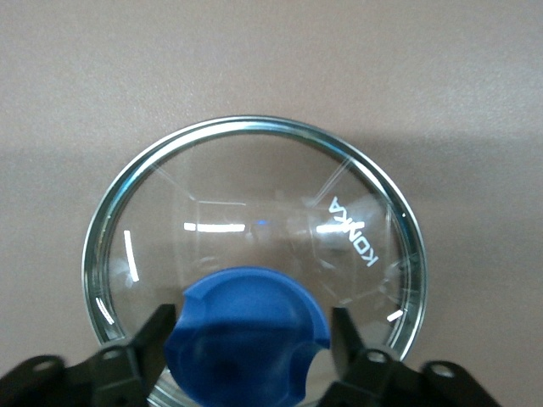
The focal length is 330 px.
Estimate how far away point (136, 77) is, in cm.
15.3
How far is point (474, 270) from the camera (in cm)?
17.2
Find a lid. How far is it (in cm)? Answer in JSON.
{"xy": [270, 192], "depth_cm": 16.3}
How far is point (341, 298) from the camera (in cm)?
17.4
